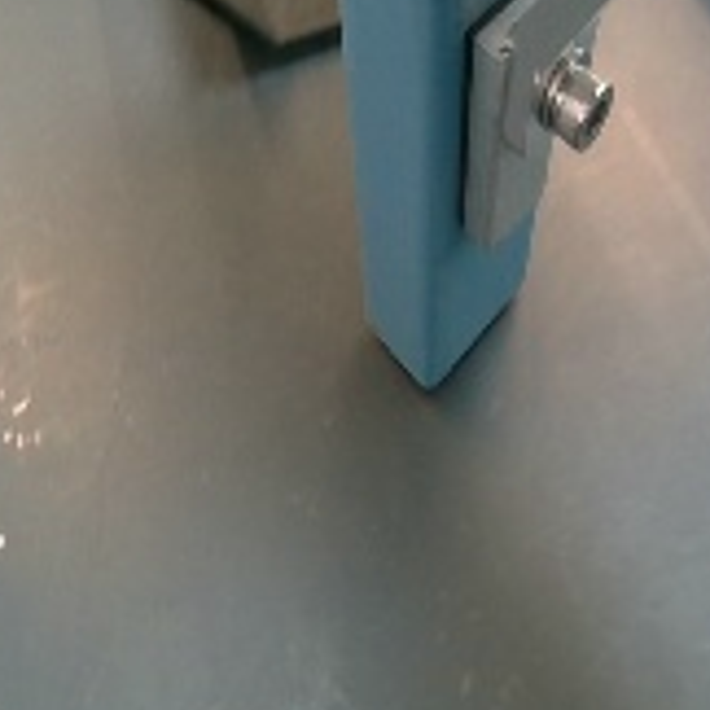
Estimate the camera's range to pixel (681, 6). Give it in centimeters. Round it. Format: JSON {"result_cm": 23}
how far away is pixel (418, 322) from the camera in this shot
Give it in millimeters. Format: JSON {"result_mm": 167}
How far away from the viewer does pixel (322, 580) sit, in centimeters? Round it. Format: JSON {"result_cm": 16}
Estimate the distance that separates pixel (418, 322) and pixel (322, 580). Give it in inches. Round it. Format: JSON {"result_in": 2}
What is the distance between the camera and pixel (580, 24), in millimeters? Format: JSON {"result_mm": 107}
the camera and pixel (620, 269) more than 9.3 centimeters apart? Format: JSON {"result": true}
